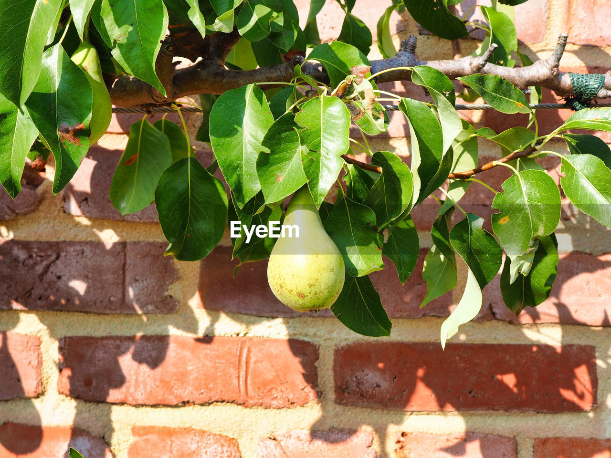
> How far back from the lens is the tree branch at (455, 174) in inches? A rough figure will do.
About 17 inches.
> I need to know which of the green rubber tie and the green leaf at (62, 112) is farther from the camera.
The green rubber tie is deeper.
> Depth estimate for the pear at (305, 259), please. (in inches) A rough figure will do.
Roughly 15 inches.
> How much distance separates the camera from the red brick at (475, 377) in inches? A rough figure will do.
Approximately 23 inches.
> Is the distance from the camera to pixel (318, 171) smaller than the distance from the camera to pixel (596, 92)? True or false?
True.
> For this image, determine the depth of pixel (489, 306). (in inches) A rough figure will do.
It's 24 inches away.
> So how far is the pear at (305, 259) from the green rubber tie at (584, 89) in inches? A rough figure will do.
About 11 inches, straight-line.
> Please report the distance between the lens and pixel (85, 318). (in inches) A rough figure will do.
24 inches.
